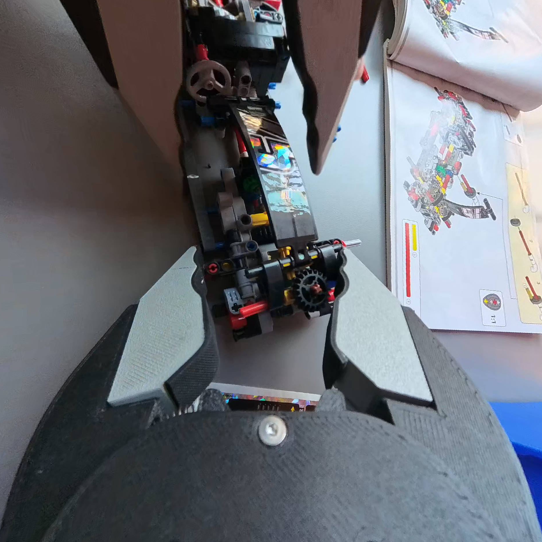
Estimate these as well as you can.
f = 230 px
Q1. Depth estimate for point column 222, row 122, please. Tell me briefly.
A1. Point column 222, row 122 is at a depth of 0.141 m.

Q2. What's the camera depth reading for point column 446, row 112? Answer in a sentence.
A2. Judging by eye, point column 446, row 112 is 0.233 m from the camera.

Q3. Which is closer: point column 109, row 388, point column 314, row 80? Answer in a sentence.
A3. The nearer to the camera, of point column 109, row 388 and point column 314, row 80, is point column 109, row 388.

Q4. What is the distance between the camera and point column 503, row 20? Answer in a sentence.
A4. From the lens, point column 503, row 20 is about 0.252 m away.

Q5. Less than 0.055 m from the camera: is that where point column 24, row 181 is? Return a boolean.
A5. false

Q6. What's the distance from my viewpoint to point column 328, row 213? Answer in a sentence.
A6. The camera is separated from point column 328, row 213 by 0.185 m.

